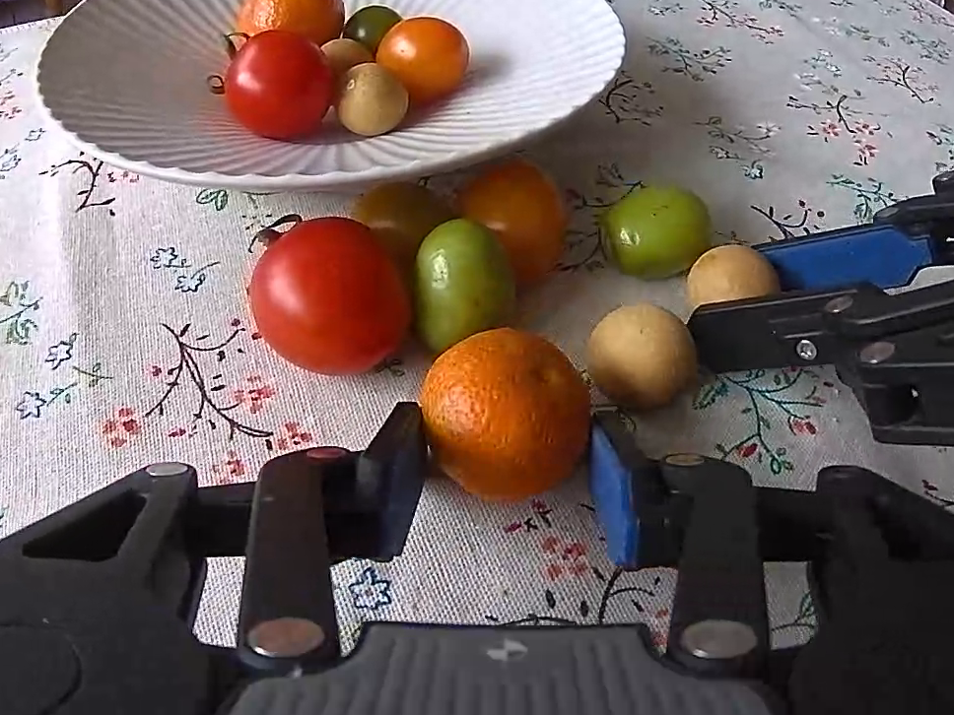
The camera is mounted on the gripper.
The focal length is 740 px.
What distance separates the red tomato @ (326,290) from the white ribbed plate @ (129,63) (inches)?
5.5 inches

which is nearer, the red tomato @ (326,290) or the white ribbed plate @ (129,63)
the red tomato

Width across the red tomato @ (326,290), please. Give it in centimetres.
3.5 centimetres

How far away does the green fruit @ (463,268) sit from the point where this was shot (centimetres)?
17.1 centimetres

